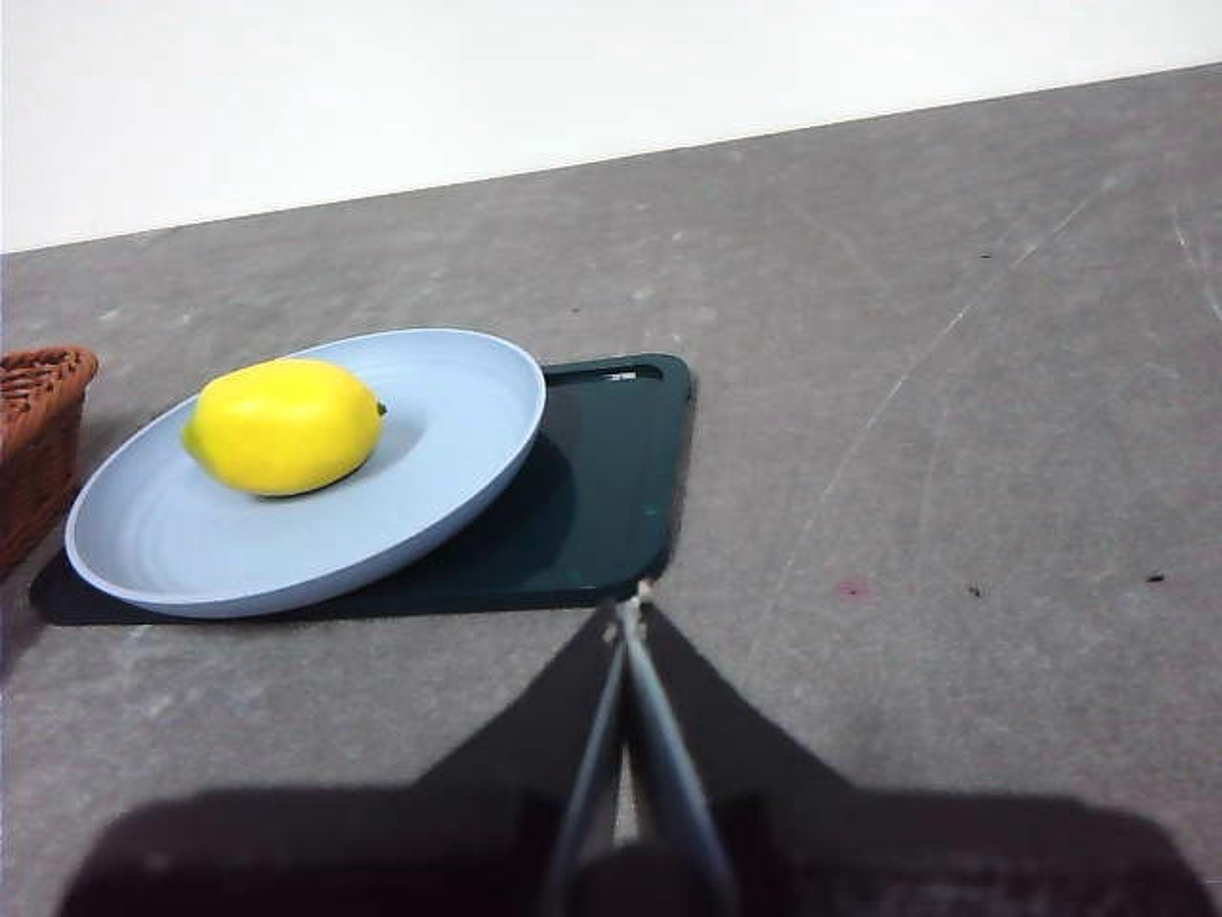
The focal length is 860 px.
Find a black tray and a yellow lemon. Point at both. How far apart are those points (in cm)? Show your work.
Black tray: at (611, 478), depth: about 35.4 cm
Yellow lemon: at (281, 426), depth: about 34.4 cm
Difference across the image: about 13.3 cm
Depth difference = 35.4 - 34.4 = 1.0 cm
Total distance = sqrt(difference across the image^2 + depth difference^2) = sqrt(13.3^2 + 1.0^2) = 13.3 cm
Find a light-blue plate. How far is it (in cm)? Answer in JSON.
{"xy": [459, 425], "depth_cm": 39.4}
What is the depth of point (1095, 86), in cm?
66.2
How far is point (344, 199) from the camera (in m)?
0.789
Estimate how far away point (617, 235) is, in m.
0.590
